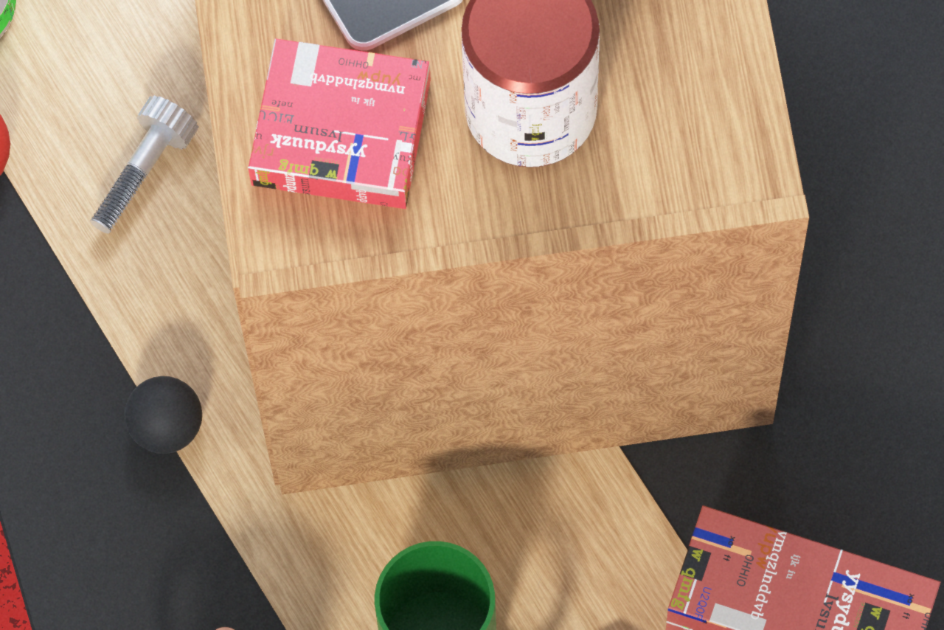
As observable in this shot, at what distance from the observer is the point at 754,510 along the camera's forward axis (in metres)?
2.432

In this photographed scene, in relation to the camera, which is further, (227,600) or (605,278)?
(227,600)

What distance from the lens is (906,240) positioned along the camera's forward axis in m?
2.495

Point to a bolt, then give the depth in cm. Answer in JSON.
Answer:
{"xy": [158, 135], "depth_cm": 249.9}

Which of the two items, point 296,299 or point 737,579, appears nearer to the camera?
point 296,299

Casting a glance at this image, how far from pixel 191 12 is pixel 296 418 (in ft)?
1.228

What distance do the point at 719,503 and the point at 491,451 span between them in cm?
15.0

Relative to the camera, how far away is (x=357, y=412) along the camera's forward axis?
7.589ft

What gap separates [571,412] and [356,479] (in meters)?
0.156

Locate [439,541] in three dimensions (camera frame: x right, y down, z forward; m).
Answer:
(-0.019, 0.138, 2.317)

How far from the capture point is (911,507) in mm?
2431

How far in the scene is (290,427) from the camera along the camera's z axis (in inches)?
91.36

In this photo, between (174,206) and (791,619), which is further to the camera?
(174,206)

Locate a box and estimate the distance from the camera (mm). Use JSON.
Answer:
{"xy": [340, 123], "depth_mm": 2114}

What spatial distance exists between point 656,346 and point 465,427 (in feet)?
0.502

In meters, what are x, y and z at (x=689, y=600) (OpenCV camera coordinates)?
(0.131, 0.172, 2.305)

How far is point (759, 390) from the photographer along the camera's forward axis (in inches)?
93.87

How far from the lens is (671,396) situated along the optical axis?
7.776 ft

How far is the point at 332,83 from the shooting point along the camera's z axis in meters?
2.122
